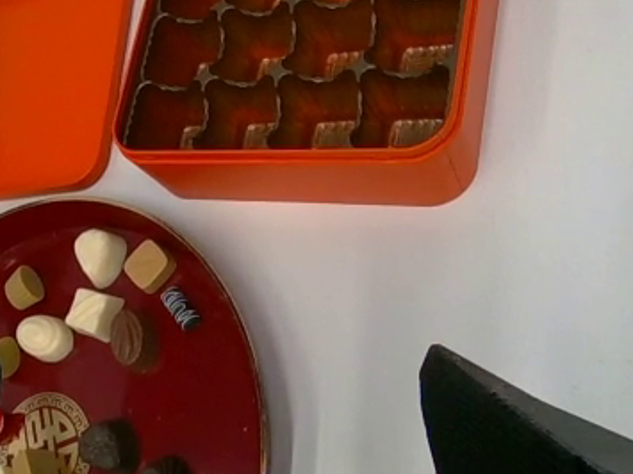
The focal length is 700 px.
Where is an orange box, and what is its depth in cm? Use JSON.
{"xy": [311, 61], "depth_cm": 37.3}
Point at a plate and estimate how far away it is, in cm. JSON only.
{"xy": [195, 408], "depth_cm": 36.9}
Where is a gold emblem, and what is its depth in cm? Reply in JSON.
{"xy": [52, 423], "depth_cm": 40.8}
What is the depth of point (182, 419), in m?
0.370
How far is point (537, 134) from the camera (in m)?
0.333
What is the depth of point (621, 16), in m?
0.332
